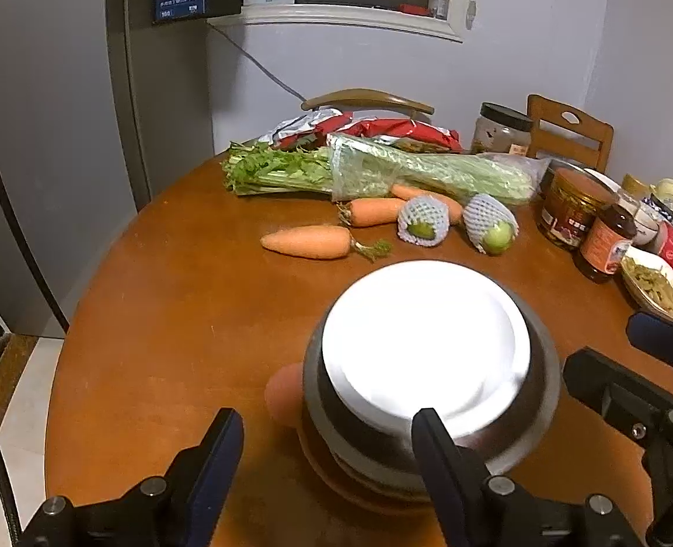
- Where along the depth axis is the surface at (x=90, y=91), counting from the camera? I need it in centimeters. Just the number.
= 56
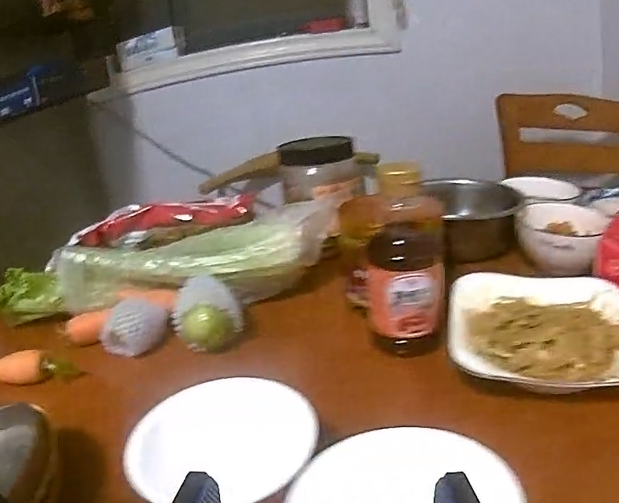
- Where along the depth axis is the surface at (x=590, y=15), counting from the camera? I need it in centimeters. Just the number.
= 118
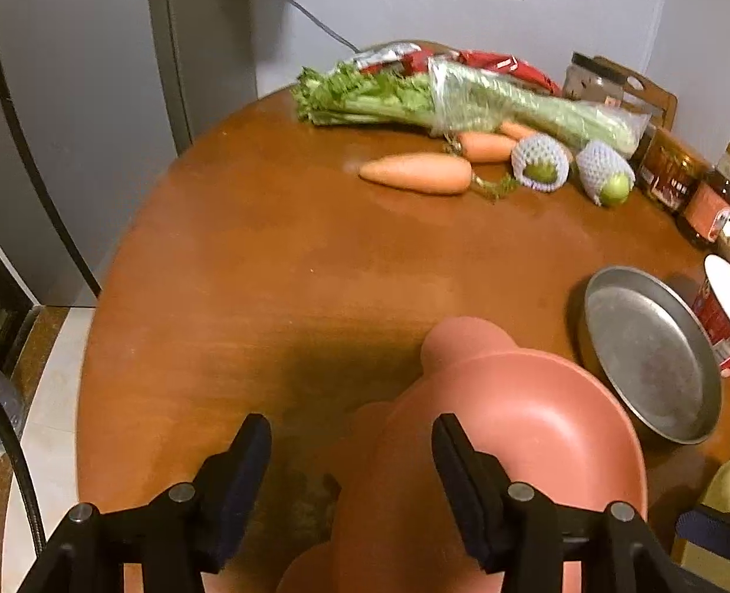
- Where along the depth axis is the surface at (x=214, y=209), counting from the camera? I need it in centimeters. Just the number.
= 26
